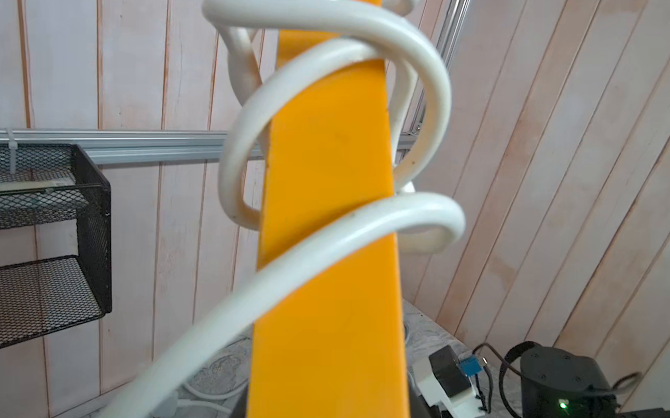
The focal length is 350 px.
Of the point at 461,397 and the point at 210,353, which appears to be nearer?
the point at 210,353

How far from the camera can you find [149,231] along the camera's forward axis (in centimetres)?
48.4

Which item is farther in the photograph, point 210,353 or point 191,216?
point 191,216

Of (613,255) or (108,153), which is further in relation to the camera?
(613,255)

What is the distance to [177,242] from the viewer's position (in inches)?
20.64

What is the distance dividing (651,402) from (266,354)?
914mm

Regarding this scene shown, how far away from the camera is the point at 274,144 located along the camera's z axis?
8.0cm

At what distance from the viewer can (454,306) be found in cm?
90.4

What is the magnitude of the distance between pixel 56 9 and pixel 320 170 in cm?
40.1

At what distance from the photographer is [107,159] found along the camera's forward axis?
374 mm

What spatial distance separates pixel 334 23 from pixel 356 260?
49 millimetres

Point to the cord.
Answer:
[337, 45]

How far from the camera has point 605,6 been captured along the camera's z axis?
633mm

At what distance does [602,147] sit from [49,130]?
0.864 meters

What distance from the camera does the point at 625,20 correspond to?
0.619 m

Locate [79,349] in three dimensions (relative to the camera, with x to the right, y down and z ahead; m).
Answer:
(-0.344, 0.176, 0.470)

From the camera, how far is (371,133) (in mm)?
81

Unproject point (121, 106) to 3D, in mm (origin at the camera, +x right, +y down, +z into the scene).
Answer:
(-253, -113, 399)
